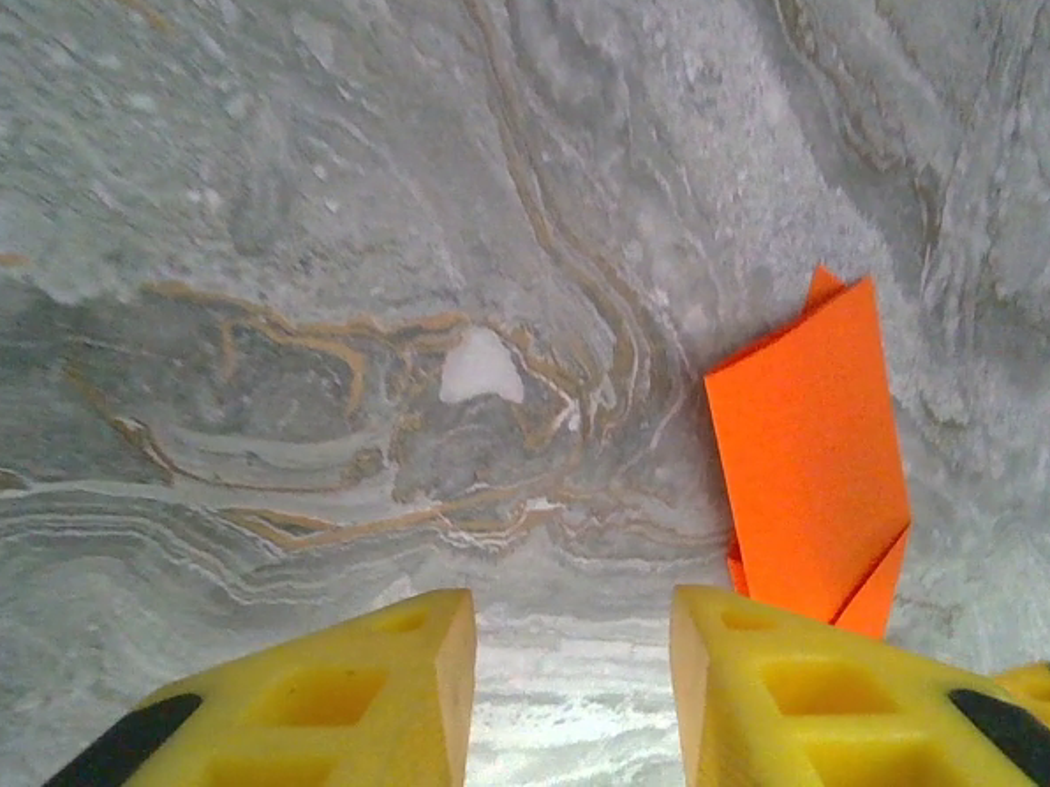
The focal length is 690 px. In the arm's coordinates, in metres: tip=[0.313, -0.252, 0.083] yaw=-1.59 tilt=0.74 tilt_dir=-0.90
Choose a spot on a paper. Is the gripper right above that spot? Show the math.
Paper: pixel (813, 453)
Spot straight below the gripper: (388, 528)
Gap right in the image: about 0.137 m
Gap up in the image: about 0.007 m
Image right, in the arm's axes = (cos(yaw), sin(yaw)) = (cos(-1.59), sin(-1.59)) = (-0.019, -1.000)
Image up, in the arm's axes = (-sin(yaw), cos(yaw)) = (1.000, -0.019)
Move = gap right * image right + gap up * image up = 0.137 * (-0.019, -1.000) + 0.007 * (1.000, -0.019) = (0.004, -0.137) m
Target = tip + move = (0.313, -0.252) + (0.004, -0.137) = (0.317, -0.389) m
Distance to move = sqrt(0.004^2 + (-0.137)^2) = 0.137 m
Lined up (within 0.02 m)? 0.137 >= 0.02, so no
